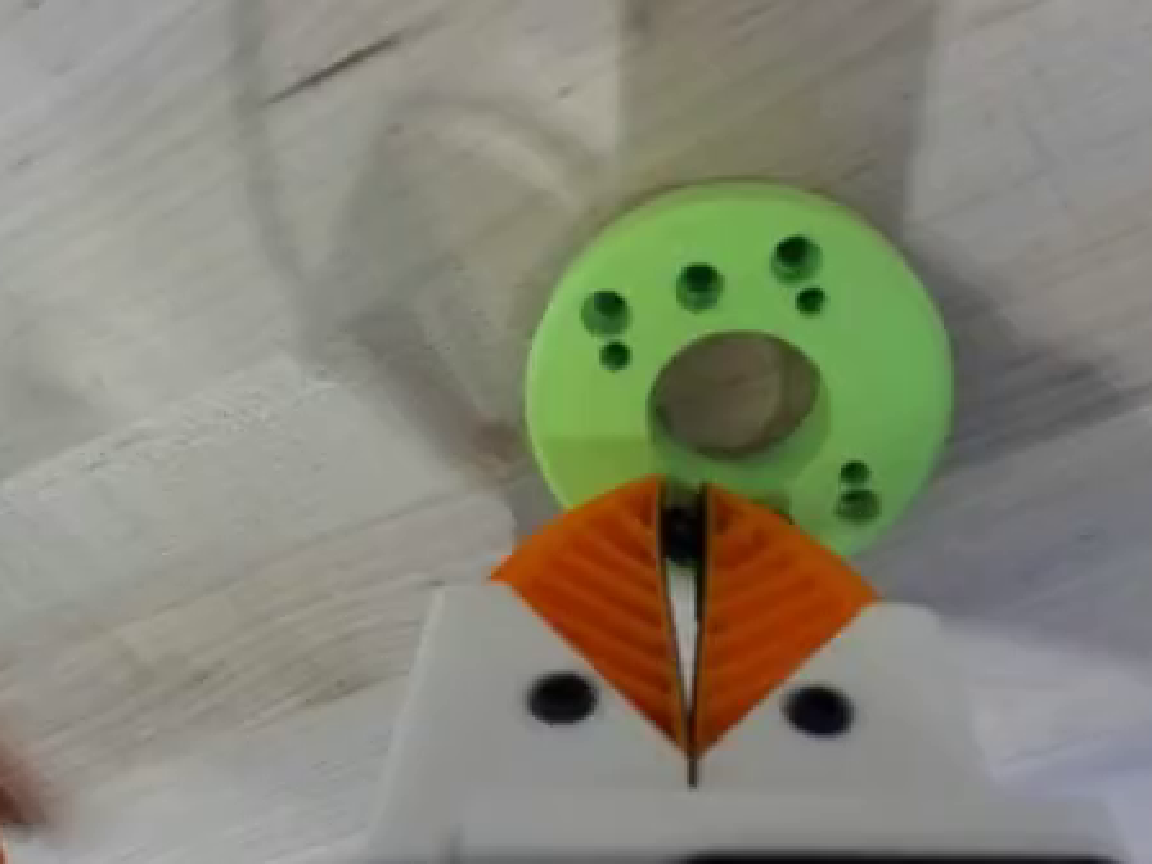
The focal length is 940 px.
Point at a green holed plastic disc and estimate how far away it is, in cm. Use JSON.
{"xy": [739, 258], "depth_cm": 17.7}
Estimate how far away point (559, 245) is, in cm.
19.7
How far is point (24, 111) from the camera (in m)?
0.187
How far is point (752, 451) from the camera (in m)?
0.218
